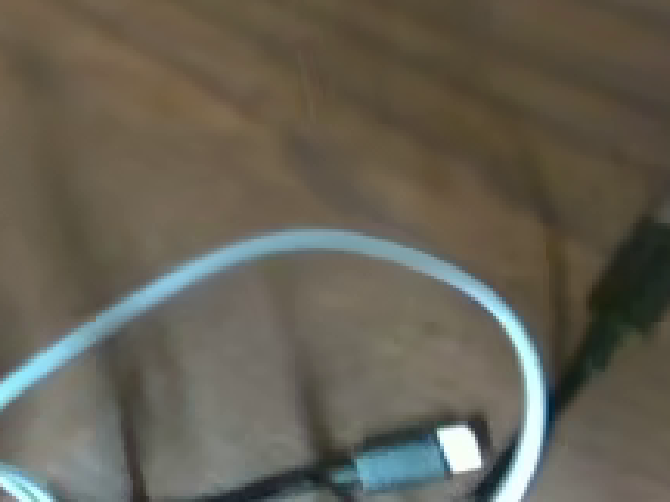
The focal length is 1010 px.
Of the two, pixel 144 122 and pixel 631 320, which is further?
pixel 144 122

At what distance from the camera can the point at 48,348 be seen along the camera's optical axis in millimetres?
241

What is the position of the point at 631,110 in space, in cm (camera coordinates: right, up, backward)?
(5.9, 2.9, -23.1)

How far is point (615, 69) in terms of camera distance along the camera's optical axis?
9.20 inches

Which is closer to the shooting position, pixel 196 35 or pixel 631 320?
pixel 631 320

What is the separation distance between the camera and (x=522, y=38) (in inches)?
9.38

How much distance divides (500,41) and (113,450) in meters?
0.128

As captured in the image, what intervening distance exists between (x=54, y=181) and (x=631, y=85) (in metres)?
0.133

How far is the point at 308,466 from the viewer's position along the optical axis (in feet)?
0.743

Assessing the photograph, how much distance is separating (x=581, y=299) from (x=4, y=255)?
0.135 m

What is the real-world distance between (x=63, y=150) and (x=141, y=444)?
0.255 feet

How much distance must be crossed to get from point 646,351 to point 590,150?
0.043 metres

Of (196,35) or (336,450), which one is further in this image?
(196,35)

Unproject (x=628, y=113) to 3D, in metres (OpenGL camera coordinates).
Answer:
(0.059, 0.029, -0.231)

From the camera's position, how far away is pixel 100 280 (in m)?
0.243

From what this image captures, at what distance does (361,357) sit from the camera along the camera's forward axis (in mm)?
229

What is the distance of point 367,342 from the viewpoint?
23.0 cm

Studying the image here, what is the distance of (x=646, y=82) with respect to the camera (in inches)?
9.14

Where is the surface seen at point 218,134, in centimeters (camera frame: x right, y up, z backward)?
(-2.9, 2.8, -24.5)

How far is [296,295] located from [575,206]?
61 mm

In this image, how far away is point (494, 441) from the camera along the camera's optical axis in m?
0.222
